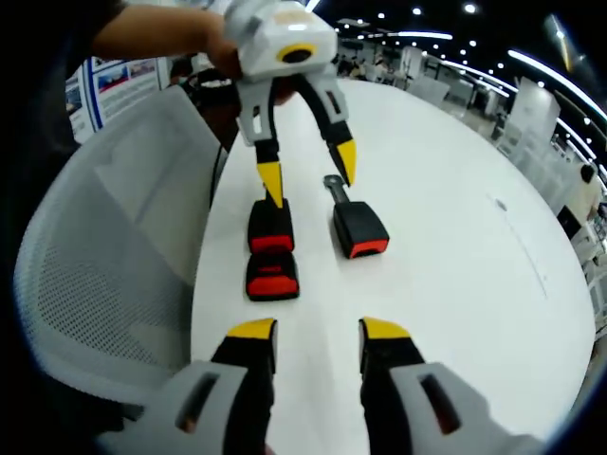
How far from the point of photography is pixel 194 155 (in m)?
0.274

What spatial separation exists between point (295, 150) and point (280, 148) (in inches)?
1.29

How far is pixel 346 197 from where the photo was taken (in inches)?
10.67

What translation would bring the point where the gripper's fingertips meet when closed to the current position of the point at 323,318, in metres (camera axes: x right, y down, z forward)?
(0.009, 0.019, 0.053)

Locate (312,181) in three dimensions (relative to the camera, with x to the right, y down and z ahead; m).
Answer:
(0.003, -0.080, 0.309)

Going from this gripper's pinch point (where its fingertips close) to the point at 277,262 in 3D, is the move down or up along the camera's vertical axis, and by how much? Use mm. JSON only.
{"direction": "up", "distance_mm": 34}

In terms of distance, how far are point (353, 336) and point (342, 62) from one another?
5.517 m

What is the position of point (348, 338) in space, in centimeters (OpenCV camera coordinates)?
(3.5, 9.9, 16.5)

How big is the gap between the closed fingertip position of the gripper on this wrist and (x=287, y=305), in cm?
6.6

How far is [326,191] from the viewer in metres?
0.294

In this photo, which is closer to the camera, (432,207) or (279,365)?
(279,365)

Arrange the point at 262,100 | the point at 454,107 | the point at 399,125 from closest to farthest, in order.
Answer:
the point at 262,100 → the point at 399,125 → the point at 454,107

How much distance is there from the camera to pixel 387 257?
0.735 feet

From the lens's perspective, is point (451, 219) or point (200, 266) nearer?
point (200, 266)

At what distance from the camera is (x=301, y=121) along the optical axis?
1.596 ft

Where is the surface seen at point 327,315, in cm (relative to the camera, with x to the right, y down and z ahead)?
(1.7, 7.9, 18.0)

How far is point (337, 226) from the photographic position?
0.775 feet

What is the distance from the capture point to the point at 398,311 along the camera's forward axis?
0.596 feet

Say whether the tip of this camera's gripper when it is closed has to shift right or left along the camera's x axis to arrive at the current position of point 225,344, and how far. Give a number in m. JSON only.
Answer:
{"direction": "left", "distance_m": 0.042}

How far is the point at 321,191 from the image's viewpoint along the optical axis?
293 mm

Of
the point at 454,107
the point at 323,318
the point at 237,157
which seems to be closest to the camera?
the point at 323,318

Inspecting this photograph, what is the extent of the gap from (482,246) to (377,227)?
211mm

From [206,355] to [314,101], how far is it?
0.260 metres

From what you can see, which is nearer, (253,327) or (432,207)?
(253,327)

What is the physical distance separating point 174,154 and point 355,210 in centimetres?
26.1

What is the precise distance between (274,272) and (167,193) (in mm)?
174

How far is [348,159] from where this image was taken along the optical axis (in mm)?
175
